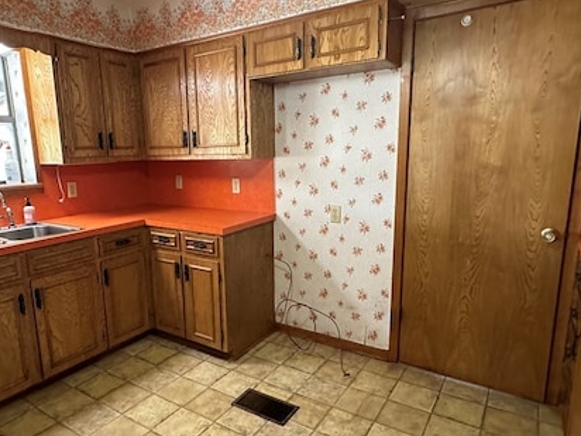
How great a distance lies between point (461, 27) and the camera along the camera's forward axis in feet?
7.42

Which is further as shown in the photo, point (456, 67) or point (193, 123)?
point (193, 123)

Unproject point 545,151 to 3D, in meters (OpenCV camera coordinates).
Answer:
(1.24, -0.32, 2.17)

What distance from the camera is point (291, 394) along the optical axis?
2336 millimetres

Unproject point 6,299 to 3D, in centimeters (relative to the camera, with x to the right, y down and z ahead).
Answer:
(-153, 44, 201)

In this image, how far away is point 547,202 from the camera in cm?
220

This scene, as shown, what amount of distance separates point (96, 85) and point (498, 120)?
2546 mm

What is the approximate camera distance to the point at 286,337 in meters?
3.02

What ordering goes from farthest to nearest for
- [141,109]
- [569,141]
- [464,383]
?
[141,109], [464,383], [569,141]

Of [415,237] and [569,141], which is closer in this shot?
[569,141]

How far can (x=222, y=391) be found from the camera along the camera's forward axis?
233 cm

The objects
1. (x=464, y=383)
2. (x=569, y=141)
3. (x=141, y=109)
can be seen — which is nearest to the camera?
(x=569, y=141)

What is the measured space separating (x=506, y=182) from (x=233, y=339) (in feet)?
6.03

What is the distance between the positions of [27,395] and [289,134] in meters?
2.31

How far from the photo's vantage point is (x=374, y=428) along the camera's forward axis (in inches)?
81.7

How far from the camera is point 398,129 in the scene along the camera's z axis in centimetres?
249

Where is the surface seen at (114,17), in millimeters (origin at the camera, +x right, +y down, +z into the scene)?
(-1295, -1463, 2886)

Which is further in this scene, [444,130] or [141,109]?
[141,109]

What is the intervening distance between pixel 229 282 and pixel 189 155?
1.00 metres

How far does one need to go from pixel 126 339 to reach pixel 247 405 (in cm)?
107

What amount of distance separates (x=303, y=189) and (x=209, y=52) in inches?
44.2

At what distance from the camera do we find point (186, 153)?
2.93 meters

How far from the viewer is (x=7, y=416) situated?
6.60 feet
